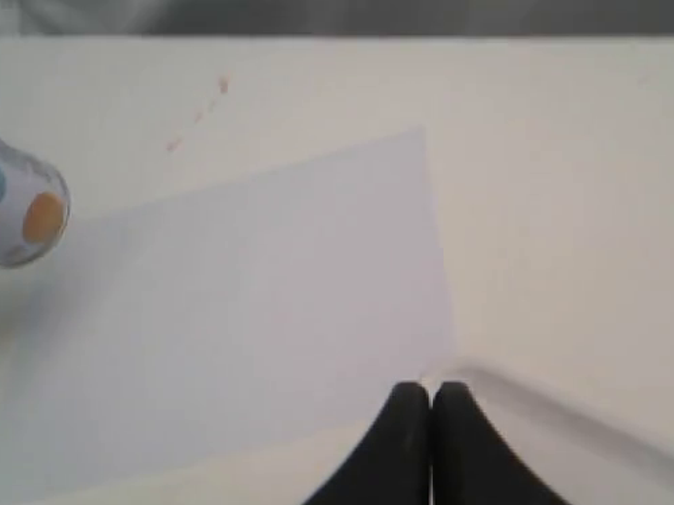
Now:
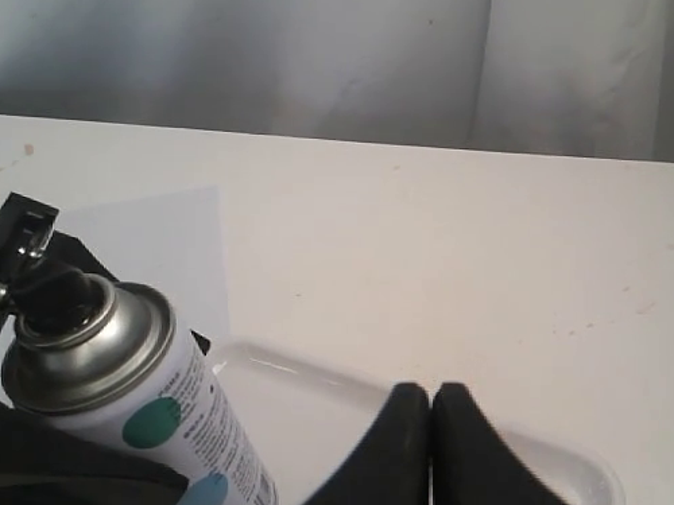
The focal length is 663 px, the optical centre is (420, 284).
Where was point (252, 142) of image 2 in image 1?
[446, 57]
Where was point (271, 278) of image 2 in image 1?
[490, 259]
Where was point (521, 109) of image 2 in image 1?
out of view
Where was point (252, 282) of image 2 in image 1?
[468, 266]
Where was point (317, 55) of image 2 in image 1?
out of view
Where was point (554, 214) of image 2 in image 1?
out of view
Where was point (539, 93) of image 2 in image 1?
out of view
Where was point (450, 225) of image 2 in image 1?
out of view
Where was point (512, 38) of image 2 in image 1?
out of view
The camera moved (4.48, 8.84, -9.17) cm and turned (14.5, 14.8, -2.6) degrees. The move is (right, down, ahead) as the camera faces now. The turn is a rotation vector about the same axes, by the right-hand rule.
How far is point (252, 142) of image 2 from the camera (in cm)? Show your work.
Same point in image 1: (446, 57)
Lens distortion: small
Without the rotation = (446, 57) rotated by (-14.5, -14.8, 2.6) degrees = (281, 228)
Shift in y = 228 - 142 = 86 px
Pixels from centre = 228 - 284 = -56 px
Depth = (focal length * move down - pixels from centre * move ahead) / shift = (663 * 8.84 - (-56) * (-9.17)) / 86 = (5860.92 - 513.52) / 86 = 5347.4 / 86 = 62.2 cm
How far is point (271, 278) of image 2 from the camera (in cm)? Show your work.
Same point in image 1: (490, 259)
Lens distortion: small
Without the rotation = (490, 259) rotated by (-14.5, -14.8, 2.6) degrees = (314, 430)
Shift in y = 430 - 278 = 152 px
Pixels from centre = 430 - 284 = 146 px
Depth = (focal length * move down - pixels from centre * move ahead) / shift = (663 * 8.84 - 146 * (-9.17)) / 152 = (5860.92 - (-1338.82)) / 152 = 7199.74 / 152 = 47.4 cm
